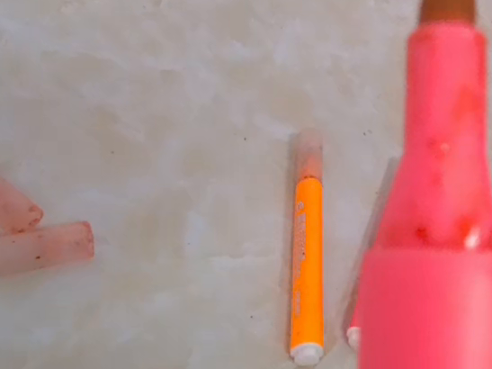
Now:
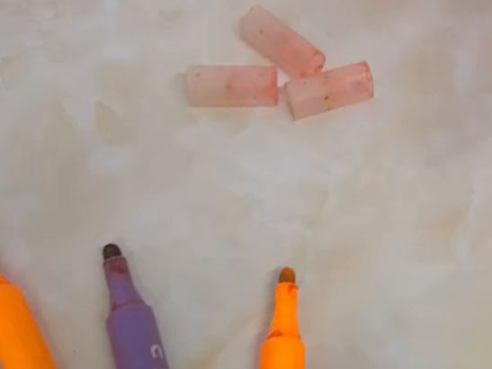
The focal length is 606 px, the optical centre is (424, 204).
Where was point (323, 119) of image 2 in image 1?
[31, 277]
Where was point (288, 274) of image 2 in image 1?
out of view
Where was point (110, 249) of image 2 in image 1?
out of view
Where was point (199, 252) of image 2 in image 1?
out of view
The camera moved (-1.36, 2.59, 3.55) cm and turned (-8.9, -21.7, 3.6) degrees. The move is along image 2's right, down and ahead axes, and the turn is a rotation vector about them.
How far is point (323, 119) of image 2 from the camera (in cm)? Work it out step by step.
Match in image 1: (31, 277)
Lens distortion: small, but non-square pixels can throw off triangulation
Depth by eye ≈ 26.0 cm
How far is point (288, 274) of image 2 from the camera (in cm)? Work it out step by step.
Match in image 1: out of view, so can't triangulate
Depth by eye ≈ 21.9 cm
